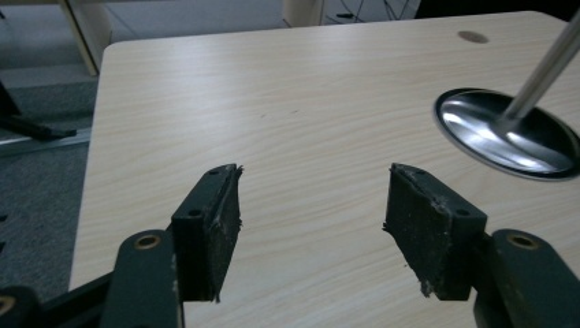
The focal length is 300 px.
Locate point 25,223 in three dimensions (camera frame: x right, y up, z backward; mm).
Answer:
(-868, -194, -966)

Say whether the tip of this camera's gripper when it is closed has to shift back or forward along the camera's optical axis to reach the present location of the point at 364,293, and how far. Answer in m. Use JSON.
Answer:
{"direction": "forward", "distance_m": 0.068}

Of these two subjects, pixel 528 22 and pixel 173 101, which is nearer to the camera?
pixel 173 101

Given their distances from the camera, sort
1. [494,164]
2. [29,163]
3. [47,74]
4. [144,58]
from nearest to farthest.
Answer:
1. [494,164]
2. [144,58]
3. [29,163]
4. [47,74]

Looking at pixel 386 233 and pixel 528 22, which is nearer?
pixel 386 233

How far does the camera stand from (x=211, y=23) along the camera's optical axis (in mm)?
2135

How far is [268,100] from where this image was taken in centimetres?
31.6

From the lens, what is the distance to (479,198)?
244mm

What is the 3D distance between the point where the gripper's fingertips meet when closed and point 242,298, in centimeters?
10.0

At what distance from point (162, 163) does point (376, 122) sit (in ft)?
0.684

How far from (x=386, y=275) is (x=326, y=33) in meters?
0.377

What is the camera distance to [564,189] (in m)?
0.261

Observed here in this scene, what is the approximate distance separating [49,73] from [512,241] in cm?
205.7

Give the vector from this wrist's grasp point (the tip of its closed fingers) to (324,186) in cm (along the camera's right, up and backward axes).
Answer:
(1.8, -1.0, -12.6)

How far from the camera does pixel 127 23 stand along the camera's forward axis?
2015 mm

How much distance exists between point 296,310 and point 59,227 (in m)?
1.107

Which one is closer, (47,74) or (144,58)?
(144,58)

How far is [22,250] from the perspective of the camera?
903 millimetres

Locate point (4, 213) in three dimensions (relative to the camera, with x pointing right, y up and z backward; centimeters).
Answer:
(-95.3, -16.6, -98.6)

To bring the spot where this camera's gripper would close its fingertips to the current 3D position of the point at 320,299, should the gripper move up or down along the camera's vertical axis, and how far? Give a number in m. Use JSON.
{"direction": "down", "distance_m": 0.074}

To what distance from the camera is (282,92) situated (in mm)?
329

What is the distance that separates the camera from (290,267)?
189mm

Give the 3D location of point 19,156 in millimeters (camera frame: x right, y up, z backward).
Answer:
(-1064, 31, -1159)

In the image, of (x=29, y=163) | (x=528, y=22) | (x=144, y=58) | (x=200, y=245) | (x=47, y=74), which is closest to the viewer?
(x=200, y=245)

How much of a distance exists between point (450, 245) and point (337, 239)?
0.139 metres

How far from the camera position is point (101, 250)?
7.33 inches

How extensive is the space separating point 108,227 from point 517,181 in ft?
1.090
